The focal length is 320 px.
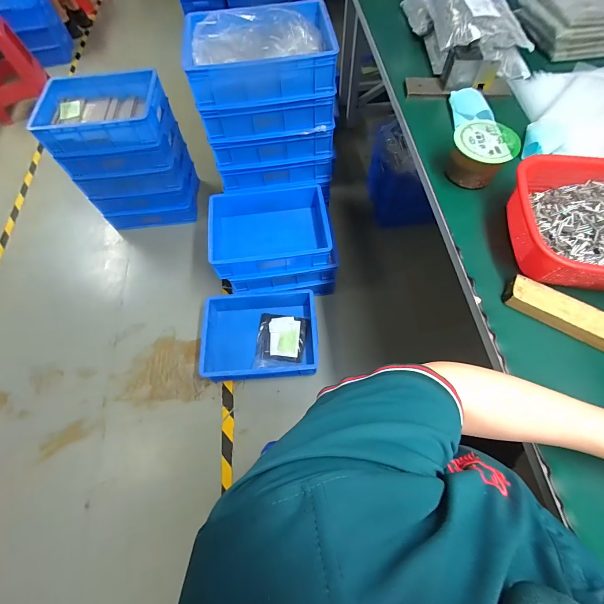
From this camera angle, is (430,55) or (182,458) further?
(182,458)

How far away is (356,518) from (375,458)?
4.2 cm

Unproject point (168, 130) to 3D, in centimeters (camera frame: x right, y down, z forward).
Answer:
(-51.6, -66.5, 122.5)

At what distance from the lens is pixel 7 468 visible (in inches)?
41.91

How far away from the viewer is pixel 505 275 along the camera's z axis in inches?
18.03

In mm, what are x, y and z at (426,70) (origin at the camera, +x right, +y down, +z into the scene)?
(294, -545, 745)

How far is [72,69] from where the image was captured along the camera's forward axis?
2.047 m

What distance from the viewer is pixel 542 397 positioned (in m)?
0.312

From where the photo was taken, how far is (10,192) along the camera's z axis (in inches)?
63.31

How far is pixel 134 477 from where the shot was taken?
3.398 feet

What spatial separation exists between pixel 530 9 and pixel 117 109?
1.297 metres

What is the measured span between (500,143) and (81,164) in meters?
1.355

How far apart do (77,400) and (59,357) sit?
203 millimetres

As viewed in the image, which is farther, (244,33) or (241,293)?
(241,293)

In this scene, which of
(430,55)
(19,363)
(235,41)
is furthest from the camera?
(19,363)

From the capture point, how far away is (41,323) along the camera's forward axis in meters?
1.281

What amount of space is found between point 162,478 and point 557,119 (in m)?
1.373

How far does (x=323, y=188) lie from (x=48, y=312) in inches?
48.10

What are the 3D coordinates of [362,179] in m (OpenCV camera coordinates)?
(0.289, -0.590, 1.522)

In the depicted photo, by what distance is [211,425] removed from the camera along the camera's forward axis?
1.088m

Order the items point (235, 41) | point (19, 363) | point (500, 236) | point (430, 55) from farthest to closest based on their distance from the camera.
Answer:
point (19, 363) → point (235, 41) → point (430, 55) → point (500, 236)

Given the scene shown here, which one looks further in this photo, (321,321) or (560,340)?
(321,321)

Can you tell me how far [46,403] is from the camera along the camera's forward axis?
1161 millimetres
